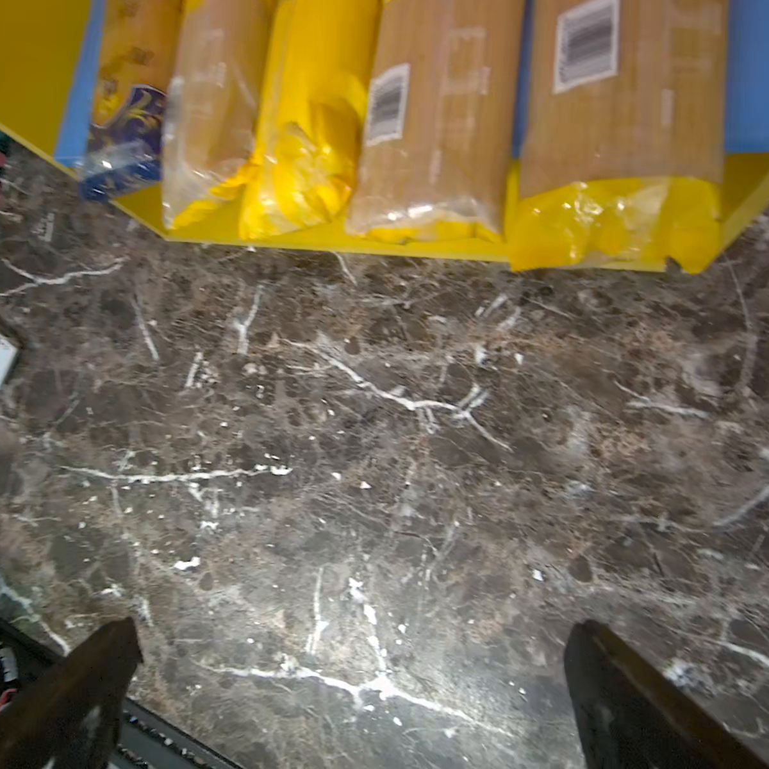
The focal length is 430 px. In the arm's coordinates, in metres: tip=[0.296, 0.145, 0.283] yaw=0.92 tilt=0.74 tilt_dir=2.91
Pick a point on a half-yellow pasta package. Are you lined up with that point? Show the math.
Half-yellow pasta package: pixel (625, 134)
Spot straight below the gripper: (465, 531)
Error right in the picture ≈ 0.088 m
Error up in the picture ≈ 0.169 m
Picture right, in the arm's axes = (cos(yaw), sin(yaw)) = (cos(0.92), sin(0.92)) = (0.606, 0.796)
Picture up, in the arm's axes = (-sin(yaw), cos(yaw)) = (-0.796, 0.606)
Move = error right × picture right + error up × picture up = 0.088 × (0.606, 0.796) + 0.169 × (-0.796, 0.606) = (-0.081, 0.172) m
New position = tip + move = (0.296, 0.145) + (-0.081, 0.172) = (0.215, 0.317) m
Length of the move = √((-0.081)² + 0.172²) = 0.190 m
Lined up (within 0.02 m)? 0.190 ≥ 0.02, so no
